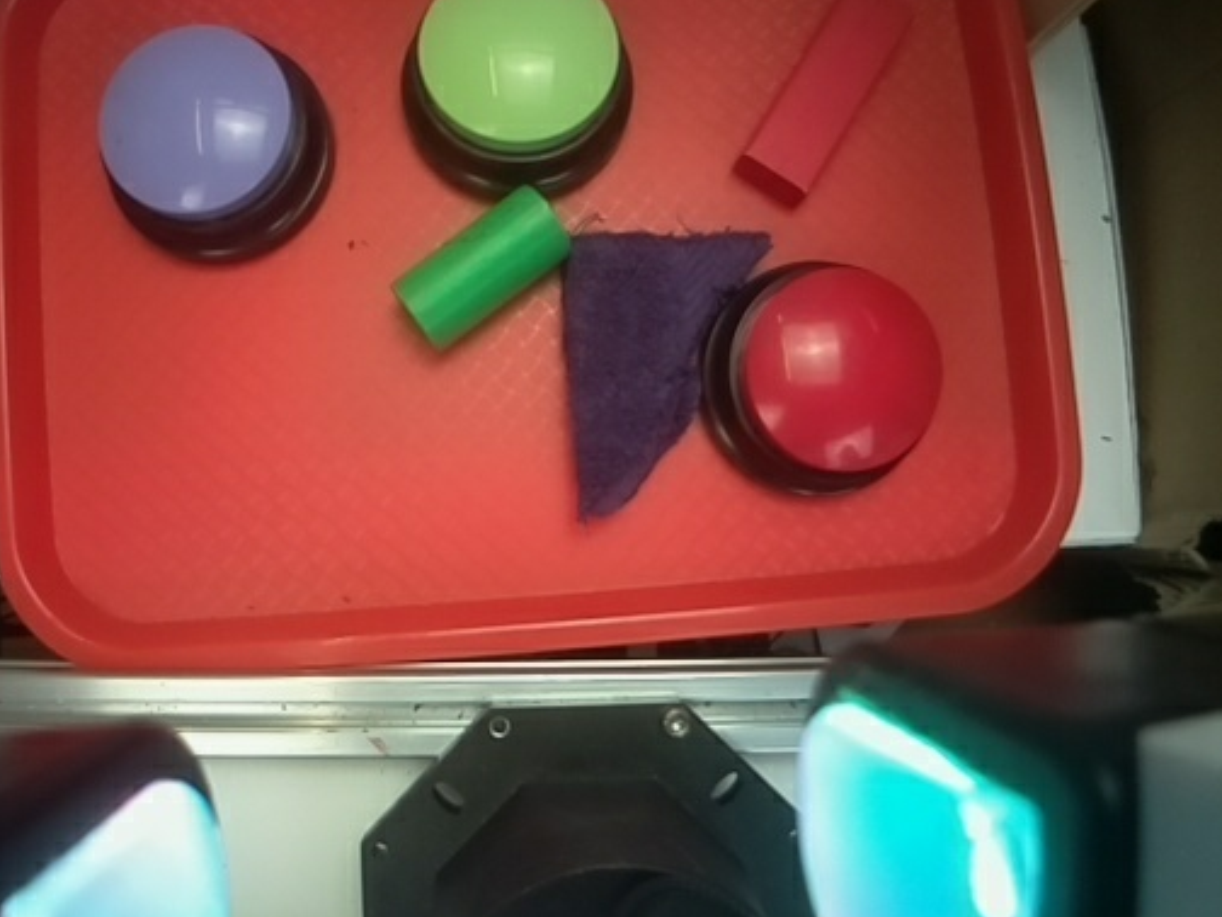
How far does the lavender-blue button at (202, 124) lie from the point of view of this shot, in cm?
27.0 cm
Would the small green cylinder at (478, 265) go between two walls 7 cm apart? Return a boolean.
True
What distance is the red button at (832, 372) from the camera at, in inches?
10.7 in
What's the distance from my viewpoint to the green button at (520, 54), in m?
0.271 m
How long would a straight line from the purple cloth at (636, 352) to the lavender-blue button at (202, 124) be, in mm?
171 mm
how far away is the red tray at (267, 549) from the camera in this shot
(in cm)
29.7 cm
